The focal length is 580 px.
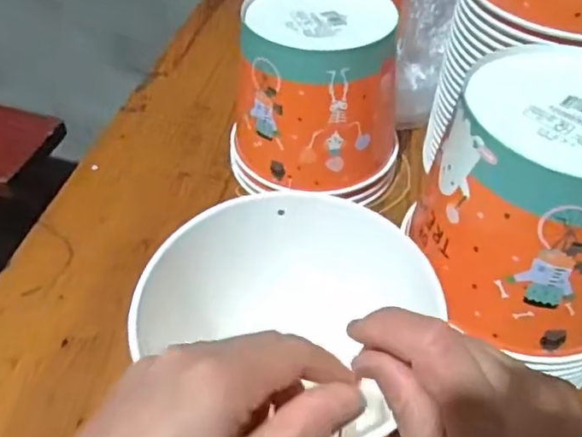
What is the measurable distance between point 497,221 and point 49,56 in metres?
0.870

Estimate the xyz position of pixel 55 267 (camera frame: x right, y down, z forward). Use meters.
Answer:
(-0.195, 0.040, 0.484)

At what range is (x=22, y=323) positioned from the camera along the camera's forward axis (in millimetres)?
448

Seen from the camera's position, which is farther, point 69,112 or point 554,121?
point 69,112

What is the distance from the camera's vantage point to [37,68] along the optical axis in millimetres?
966

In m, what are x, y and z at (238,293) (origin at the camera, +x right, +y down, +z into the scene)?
(-0.030, 0.042, 0.327)

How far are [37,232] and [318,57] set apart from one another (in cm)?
28.3

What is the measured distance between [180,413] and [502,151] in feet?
0.656

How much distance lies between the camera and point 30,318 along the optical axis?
45.2cm

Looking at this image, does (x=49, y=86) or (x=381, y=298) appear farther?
(x=49, y=86)

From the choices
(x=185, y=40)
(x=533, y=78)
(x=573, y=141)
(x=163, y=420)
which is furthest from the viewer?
(x=185, y=40)

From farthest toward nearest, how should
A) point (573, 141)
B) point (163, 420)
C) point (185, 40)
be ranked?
1. point (185, 40)
2. point (573, 141)
3. point (163, 420)

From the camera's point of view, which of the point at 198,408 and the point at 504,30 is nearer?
the point at 198,408

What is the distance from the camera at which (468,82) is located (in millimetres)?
336

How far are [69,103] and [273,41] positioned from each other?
658 mm

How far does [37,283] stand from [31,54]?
0.626 meters

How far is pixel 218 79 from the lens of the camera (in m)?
0.663

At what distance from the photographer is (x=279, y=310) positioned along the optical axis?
32.4 centimetres

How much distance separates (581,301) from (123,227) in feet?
1.226

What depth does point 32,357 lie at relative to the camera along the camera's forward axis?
43.1 cm

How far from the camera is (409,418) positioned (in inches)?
8.92

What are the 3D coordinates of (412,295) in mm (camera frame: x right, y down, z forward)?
(68, 43, 320)

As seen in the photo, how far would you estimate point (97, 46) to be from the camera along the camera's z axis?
0.967 m
